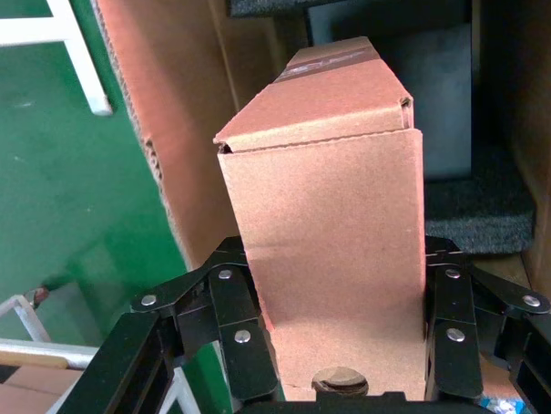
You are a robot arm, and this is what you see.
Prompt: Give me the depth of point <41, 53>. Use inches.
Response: 41.5 inches.

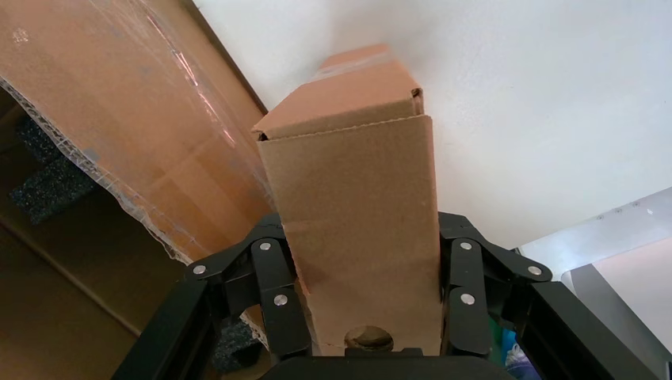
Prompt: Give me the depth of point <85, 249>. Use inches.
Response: 16.1 inches.

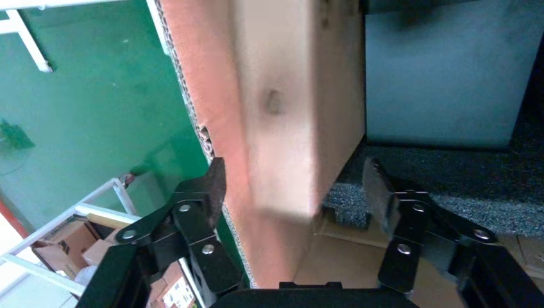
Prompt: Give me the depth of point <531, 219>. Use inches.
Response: 9.9 inches.

